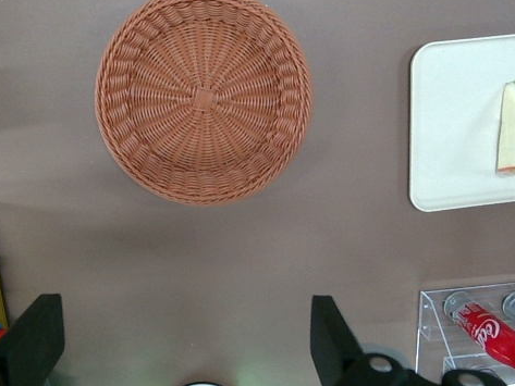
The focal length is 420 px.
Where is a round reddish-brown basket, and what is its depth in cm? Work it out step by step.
Location: (203, 84)
Edge pixels: (96, 95), (310, 95)
Span in the image = 310 - 96 = 214 px
Physical span ≈ 28.8 cm
Depth = focal length · physical span / span in the image = 420 · 28.8 / 214 = 56.5 cm
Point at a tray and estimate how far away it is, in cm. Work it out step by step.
Location: (460, 76)
Edge pixels: (488, 37), (488, 203)
Span in the image = 203 - 37 = 166 px
Physical span ≈ 26.5 cm
Depth = focal length · physical span / span in the image = 420 · 26.5 / 166 = 67.0 cm
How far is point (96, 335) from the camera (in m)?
0.711
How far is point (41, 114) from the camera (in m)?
0.617
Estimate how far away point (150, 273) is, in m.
0.689
